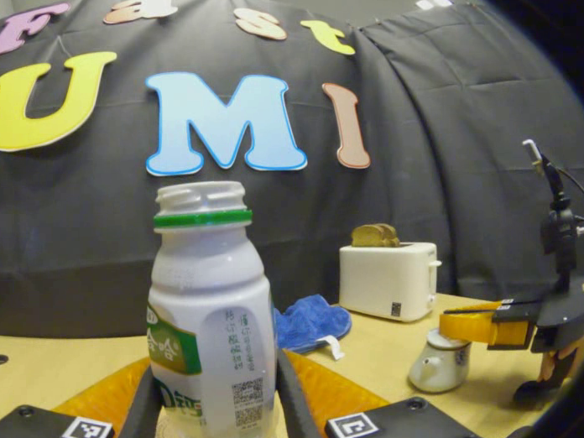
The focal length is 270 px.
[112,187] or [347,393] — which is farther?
[112,187]

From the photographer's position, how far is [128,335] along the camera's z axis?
0.398 meters

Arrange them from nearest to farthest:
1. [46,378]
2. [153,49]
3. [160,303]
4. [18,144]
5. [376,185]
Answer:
1. [160,303]
2. [46,378]
3. [18,144]
4. [153,49]
5. [376,185]

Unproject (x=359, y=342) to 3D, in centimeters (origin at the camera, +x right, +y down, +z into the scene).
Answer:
(12.4, 22.1, 39.0)

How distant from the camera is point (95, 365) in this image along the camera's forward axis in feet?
0.899

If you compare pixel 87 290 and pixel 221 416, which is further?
pixel 87 290

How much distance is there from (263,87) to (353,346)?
64.0 cm

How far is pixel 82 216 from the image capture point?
1.228 ft

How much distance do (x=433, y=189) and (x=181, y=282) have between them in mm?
894

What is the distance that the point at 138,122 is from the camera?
441 millimetres

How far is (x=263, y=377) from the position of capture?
0.302 ft

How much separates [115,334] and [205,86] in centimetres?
62.9

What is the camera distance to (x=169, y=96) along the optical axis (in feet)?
1.534

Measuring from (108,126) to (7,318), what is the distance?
0.508 metres

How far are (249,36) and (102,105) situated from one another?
0.478 metres

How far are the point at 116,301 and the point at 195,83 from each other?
0.548 m

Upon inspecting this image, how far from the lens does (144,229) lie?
43.1cm

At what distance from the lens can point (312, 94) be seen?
0.677 meters

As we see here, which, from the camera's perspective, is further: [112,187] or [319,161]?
[319,161]

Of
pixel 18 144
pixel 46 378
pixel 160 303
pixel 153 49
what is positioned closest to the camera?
pixel 160 303

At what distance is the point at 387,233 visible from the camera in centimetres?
55.5

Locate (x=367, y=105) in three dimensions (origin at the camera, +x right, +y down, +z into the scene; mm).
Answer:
(284, -432, 822)

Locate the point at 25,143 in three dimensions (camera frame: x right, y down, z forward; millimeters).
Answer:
(-502, -195, 312)
